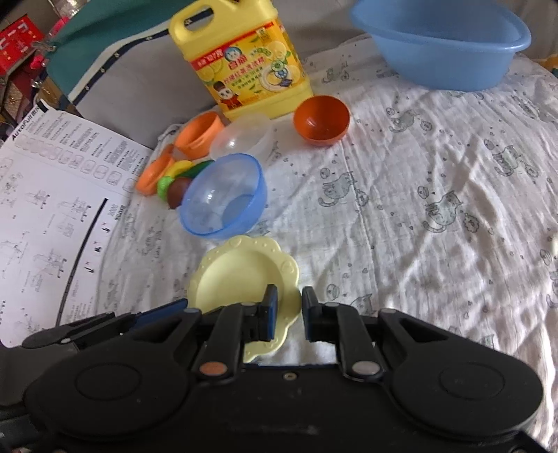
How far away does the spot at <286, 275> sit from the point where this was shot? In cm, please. 16.1 cm
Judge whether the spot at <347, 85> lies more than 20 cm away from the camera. yes
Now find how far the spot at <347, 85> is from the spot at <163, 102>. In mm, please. 436 mm
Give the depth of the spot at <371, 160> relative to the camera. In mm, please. 262 mm
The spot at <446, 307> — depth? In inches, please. 6.3 in
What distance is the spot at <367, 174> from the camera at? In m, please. 0.255 m
